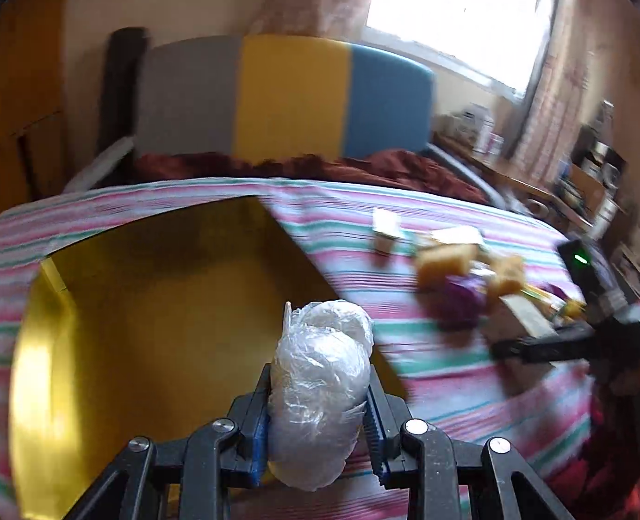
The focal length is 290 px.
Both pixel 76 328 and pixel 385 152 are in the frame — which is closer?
pixel 76 328

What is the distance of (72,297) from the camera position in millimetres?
230

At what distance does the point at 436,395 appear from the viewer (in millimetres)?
211

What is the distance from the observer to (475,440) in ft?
0.580

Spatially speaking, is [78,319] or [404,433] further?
[78,319]

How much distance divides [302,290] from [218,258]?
11.3cm

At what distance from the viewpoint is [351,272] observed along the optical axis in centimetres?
32.4

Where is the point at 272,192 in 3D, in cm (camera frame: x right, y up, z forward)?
(-7.7, 11.2, 45.4)

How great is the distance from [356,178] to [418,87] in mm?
732

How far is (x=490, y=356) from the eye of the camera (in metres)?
0.254

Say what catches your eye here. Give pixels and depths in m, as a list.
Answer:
- gold-lined open box [144,297]: 0.251 m

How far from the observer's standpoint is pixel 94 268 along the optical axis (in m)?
0.255

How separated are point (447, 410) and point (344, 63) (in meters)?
1.065

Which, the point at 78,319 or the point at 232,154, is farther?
the point at 232,154

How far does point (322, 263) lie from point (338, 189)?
21.5 cm

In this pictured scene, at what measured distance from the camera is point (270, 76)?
2.688ft

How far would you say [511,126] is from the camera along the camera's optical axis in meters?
1.359

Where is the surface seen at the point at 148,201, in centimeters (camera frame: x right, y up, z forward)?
(-27.8, 10.4, 40.0)
